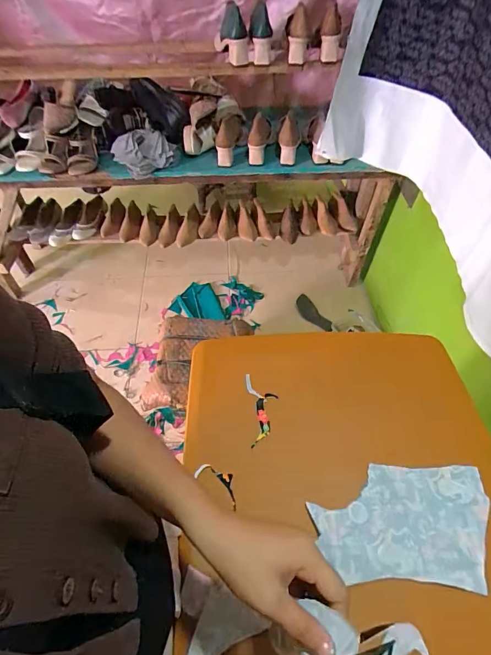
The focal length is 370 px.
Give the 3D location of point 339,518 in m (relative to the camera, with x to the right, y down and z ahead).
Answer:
(0.129, 0.263, 0.504)

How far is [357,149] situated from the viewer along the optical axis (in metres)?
1.193

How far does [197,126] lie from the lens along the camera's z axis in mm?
1142

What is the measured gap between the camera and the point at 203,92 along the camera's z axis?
3.882ft

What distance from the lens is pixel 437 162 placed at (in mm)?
1045

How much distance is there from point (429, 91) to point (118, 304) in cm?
137.0

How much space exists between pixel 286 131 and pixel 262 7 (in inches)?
13.35

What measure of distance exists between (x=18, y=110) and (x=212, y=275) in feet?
2.892

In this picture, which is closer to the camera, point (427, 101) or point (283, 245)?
point (427, 101)

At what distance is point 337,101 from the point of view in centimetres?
111.5

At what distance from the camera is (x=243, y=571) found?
260mm

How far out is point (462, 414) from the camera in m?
0.776

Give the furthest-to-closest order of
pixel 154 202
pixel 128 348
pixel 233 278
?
1. pixel 154 202
2. pixel 233 278
3. pixel 128 348

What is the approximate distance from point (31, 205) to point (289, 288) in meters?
1.138

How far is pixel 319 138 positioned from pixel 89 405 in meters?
1.071

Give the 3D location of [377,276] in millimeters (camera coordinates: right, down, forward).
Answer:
(541, -211, 1502)

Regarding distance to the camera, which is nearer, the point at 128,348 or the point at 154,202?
the point at 128,348

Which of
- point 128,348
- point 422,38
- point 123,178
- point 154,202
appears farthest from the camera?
point 154,202

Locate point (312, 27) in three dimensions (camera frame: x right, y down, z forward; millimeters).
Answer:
(193, -858, 1048)

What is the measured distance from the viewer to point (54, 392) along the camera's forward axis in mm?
275

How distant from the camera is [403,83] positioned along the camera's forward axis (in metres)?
1.018

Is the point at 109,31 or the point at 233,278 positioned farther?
the point at 233,278

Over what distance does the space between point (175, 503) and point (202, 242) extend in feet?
4.905
